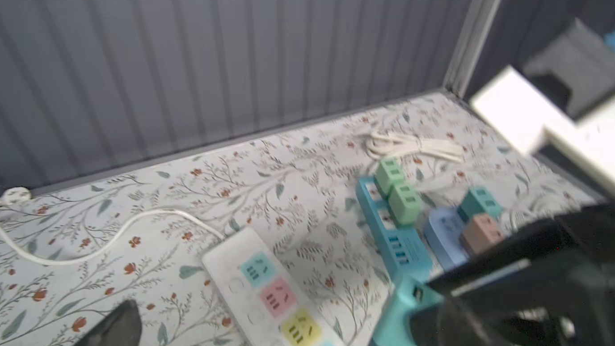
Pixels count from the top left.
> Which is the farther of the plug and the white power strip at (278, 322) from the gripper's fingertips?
The white power strip.
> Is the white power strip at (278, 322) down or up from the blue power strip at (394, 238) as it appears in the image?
Down.
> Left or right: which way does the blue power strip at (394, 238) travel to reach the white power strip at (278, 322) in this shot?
Left.
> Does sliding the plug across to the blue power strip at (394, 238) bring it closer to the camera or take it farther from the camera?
Farther.
